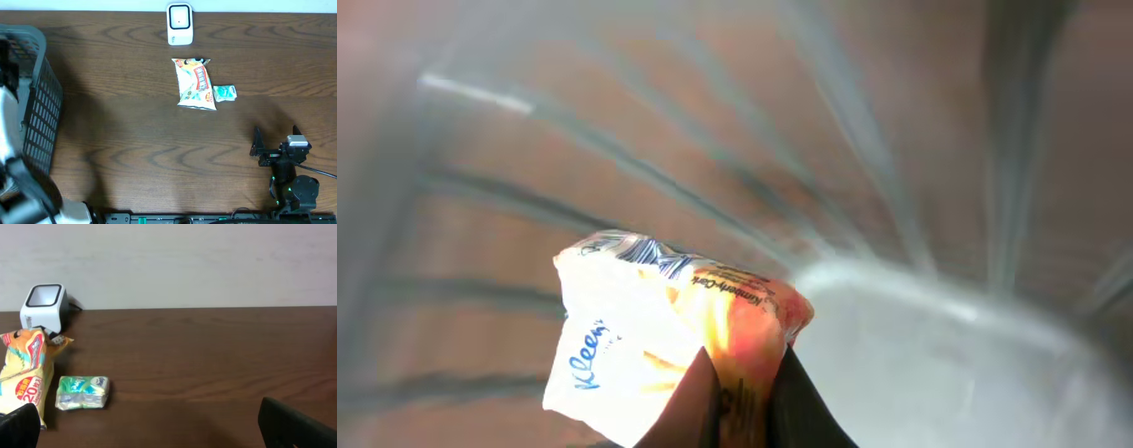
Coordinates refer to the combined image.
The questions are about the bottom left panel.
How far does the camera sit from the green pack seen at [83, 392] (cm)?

About 29.4 cm.

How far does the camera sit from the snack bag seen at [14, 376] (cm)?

About 28.5 cm.

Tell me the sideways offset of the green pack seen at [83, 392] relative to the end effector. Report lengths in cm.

Left 8.5 cm.

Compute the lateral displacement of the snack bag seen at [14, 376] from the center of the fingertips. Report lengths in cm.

Left 17.5 cm.

